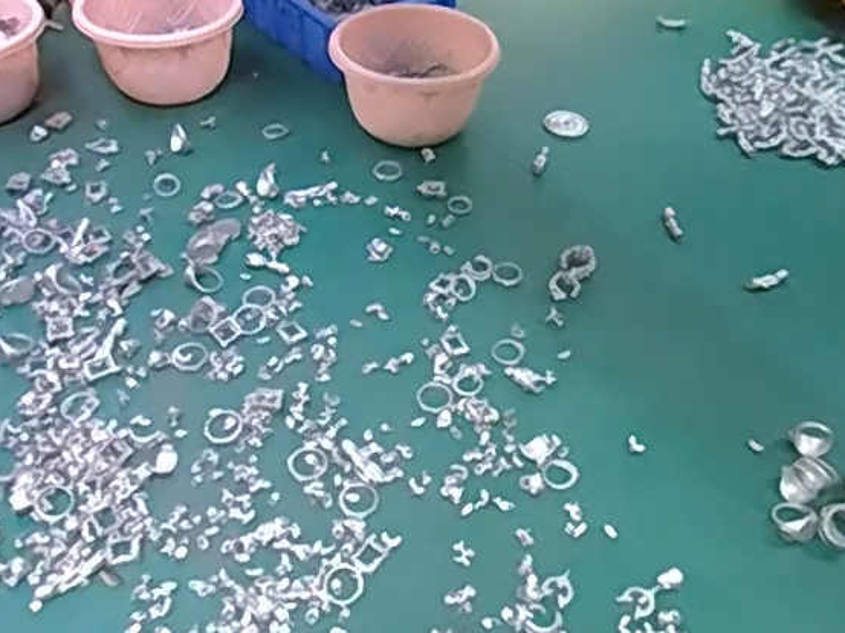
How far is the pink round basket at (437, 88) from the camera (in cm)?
80.1
